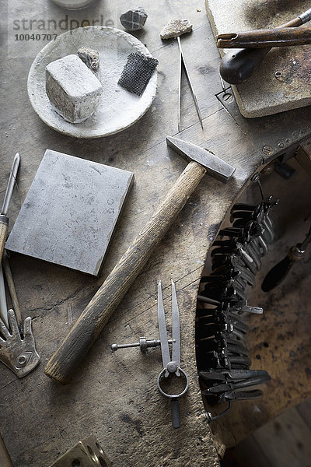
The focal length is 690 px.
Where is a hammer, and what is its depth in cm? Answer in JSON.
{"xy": [133, 260], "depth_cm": 70.2}
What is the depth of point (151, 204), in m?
0.750
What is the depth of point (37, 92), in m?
0.767
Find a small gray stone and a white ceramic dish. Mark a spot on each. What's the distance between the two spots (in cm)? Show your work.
Small gray stone: pixel (72, 89), depth ≈ 73.3 cm
White ceramic dish: pixel (111, 71), depth ≈ 79.2 cm
Offset in the image plane ≈ 5.0 cm
Depth offset = 79.2 − 73.3 = 5.9 cm
Straight-line distance = √(offset in the image plane² + depth offset²) = √(5.0² + 5.9²) = 7.7 cm
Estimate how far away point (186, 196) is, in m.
0.734
